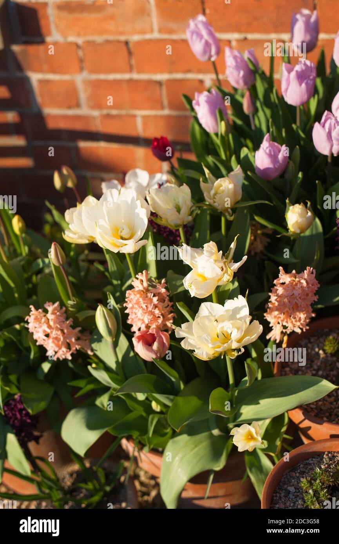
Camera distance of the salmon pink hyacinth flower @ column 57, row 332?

Roughly 1.26 m.

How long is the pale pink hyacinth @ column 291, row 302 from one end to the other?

Roughly 0.12 m.

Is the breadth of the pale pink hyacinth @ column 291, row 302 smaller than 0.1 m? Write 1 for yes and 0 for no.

1

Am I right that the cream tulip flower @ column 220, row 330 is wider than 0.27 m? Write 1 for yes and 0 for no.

0

